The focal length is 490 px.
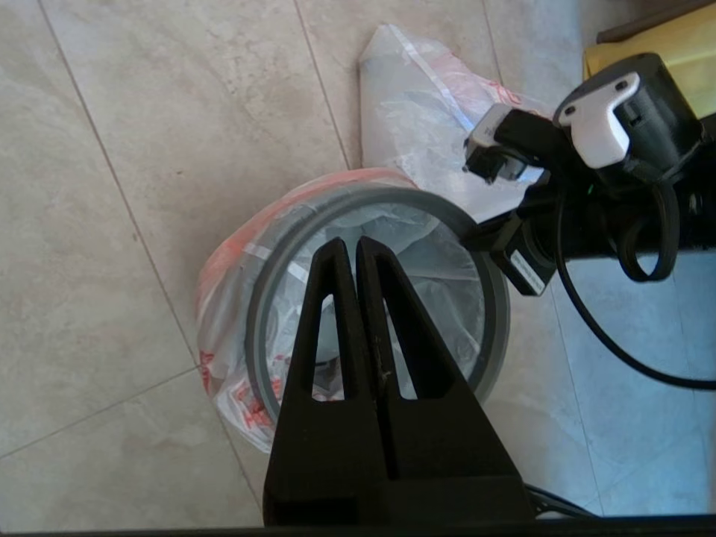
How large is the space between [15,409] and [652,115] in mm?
702

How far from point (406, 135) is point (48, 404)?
1.904 feet

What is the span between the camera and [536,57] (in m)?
0.798

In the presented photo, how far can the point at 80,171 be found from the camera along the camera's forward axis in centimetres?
58.3

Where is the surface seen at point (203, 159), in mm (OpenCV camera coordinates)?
(-207, -146, 639)

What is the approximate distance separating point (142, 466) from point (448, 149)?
59.9cm

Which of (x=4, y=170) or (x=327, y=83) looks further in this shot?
(x=327, y=83)

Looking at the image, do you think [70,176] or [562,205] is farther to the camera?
[70,176]

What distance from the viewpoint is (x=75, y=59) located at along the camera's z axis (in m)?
0.570

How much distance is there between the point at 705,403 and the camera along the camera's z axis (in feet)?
3.760

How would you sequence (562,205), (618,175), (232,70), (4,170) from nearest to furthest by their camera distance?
(618,175) < (562,205) < (4,170) < (232,70)

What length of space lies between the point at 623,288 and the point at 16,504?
107.5 centimetres

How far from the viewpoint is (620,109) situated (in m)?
0.251

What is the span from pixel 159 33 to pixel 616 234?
577 mm

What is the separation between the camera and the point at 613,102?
251mm

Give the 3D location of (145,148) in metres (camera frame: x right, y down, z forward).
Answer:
(-0.275, -0.155, 0.610)

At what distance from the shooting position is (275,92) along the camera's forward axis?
2.179ft

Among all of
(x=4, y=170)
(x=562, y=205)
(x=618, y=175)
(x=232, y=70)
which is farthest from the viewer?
(x=232, y=70)

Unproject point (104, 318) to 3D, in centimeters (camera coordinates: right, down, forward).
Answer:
(-32.9, 6.4, 60.5)

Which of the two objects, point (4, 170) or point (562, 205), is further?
point (4, 170)

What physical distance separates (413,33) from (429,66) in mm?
120

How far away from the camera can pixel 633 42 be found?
759 mm

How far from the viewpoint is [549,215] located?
332 mm
